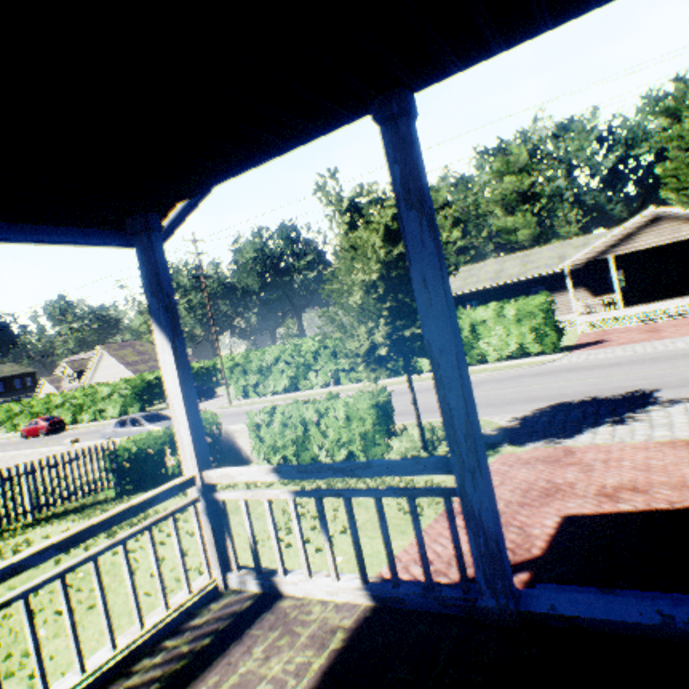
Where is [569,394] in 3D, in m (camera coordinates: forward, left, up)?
(17.03, -7.06, -1.57)

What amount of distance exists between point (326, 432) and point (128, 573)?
985cm

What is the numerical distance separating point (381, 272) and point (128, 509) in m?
8.19

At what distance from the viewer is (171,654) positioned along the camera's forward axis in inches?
145

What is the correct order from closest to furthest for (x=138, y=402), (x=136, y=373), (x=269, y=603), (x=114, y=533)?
(x=269, y=603) → (x=114, y=533) → (x=138, y=402) → (x=136, y=373)

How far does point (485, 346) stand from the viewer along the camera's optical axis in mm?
28129

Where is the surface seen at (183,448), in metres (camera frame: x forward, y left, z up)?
(4.58, 1.50, -0.95)

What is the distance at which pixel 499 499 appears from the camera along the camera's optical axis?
8.55m

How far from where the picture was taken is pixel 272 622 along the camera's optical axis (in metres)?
3.89

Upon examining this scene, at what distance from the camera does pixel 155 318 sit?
4538mm

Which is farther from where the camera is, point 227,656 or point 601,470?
point 601,470

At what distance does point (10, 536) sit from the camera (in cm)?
958

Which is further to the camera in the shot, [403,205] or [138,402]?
[138,402]

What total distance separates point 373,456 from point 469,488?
9.69 m

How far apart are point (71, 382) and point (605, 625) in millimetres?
69846

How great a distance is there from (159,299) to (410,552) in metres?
4.60

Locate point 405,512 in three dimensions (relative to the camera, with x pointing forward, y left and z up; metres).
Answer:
(8.43, -0.95, -2.72)

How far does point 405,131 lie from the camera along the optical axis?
3308 mm

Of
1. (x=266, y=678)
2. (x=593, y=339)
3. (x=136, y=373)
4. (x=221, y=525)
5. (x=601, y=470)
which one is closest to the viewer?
(x=266, y=678)

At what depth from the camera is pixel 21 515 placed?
1148 cm

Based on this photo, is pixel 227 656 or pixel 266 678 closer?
pixel 266 678

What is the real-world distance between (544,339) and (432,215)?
25.0 m

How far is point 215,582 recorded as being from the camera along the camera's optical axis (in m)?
4.55
